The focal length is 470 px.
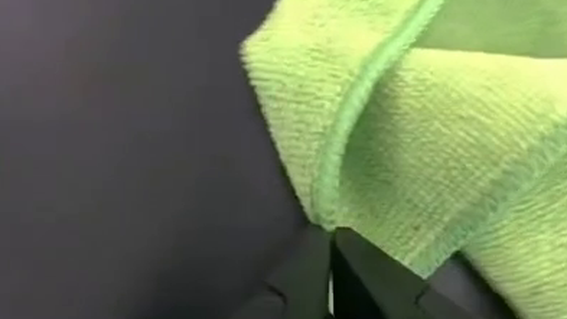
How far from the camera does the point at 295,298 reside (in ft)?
0.226

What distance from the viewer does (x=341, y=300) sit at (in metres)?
0.092

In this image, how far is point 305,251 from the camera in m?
0.089

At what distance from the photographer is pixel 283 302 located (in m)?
0.068
